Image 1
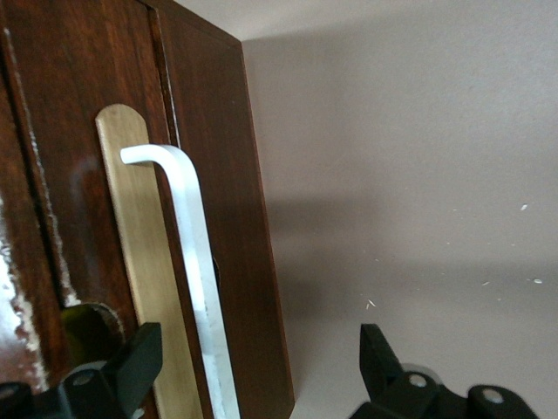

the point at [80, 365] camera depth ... 128 mm.
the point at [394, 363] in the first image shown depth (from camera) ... 116 mm.
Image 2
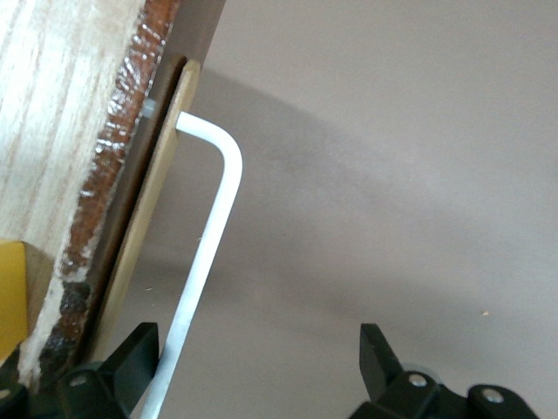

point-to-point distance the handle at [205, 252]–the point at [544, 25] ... 411 mm.
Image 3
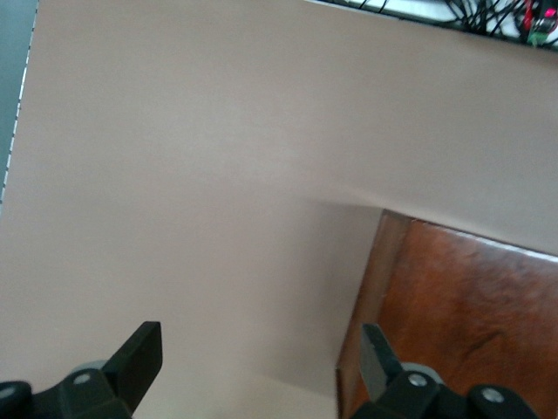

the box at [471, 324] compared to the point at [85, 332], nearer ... The box at [471, 324].
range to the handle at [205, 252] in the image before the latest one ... 136 mm.
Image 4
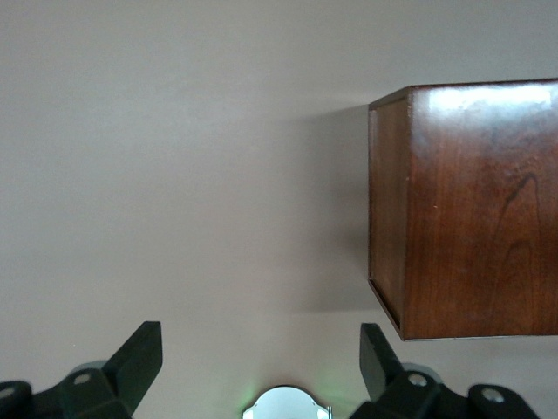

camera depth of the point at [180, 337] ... 716 mm.
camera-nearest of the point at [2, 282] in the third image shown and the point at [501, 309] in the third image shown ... The point at [501, 309] in the third image shown.
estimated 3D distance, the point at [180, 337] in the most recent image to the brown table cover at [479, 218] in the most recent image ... 607 mm.
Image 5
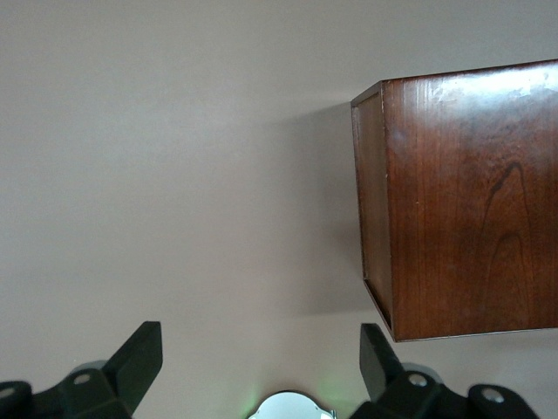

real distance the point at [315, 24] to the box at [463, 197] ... 385 mm.
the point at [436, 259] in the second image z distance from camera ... 338 mm.
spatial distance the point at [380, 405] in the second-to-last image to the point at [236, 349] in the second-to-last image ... 687 mm.
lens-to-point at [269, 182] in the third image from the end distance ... 691 mm.
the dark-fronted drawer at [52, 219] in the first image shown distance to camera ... 124 mm.
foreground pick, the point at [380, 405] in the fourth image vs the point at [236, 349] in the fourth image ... The point at [380, 405] in the fourth image.
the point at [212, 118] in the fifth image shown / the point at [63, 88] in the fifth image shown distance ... 279 mm.
